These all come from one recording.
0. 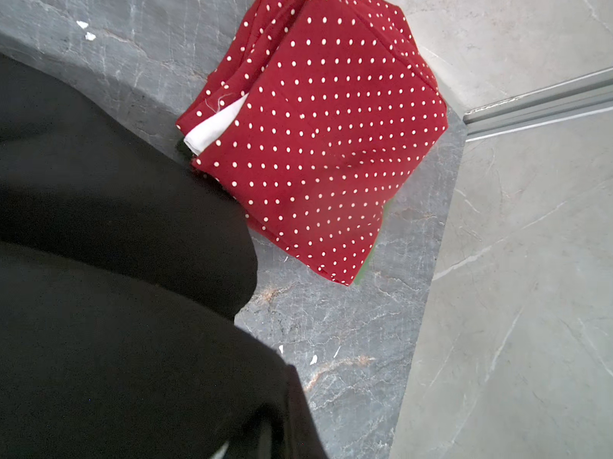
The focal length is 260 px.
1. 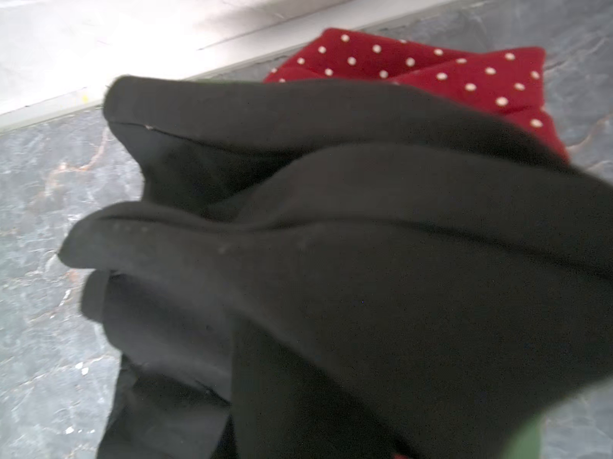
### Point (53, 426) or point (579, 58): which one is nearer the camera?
The nearer one is point (579, 58).

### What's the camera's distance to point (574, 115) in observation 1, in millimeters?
That's 153 mm.

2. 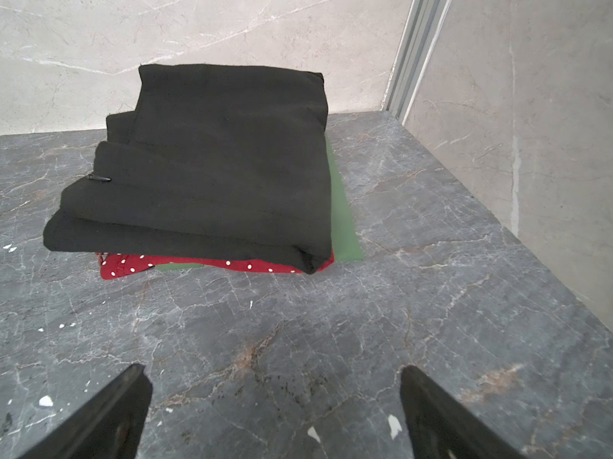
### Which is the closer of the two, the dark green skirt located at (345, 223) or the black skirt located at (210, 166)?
The black skirt is closer.

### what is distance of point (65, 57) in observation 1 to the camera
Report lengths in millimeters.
I'd estimate 188 mm.

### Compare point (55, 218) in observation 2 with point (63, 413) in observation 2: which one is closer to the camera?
point (63, 413) in observation 2

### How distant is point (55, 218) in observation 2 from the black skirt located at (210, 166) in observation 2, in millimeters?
Looks like 110 mm.

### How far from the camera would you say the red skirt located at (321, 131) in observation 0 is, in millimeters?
It's about 210 mm away.

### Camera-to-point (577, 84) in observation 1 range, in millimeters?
It's 153 mm away.

